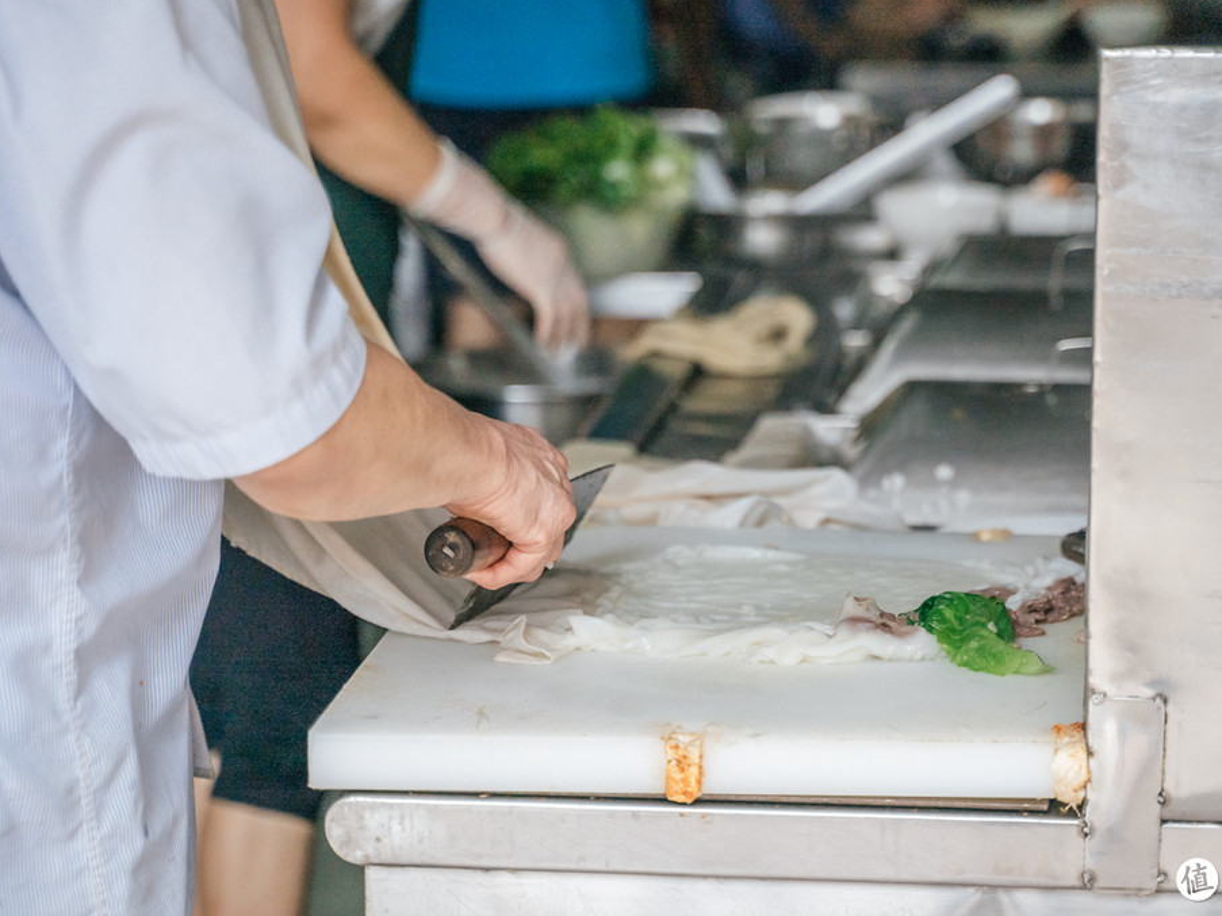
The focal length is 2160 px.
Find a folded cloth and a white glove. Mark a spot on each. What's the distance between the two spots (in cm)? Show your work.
Folded cloth: pixel (736, 498), depth ≈ 225.0 cm
White glove: pixel (509, 244), depth ≈ 242.0 cm
Gap in the image plane ≈ 37.6 cm
Depth gap = 242.0 - 225.0 = 17.0 cm
Total distance = √(gap in the image plane² + depth gap²) = √(37.6² + 17.0²) = 41.3 cm
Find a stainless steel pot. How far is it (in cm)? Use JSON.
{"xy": [527, 387], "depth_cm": 282.6}
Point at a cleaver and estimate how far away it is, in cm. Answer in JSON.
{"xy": [493, 545], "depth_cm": 173.7}
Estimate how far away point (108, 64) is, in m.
1.502
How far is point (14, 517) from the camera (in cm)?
160.1
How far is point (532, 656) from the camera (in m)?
1.819
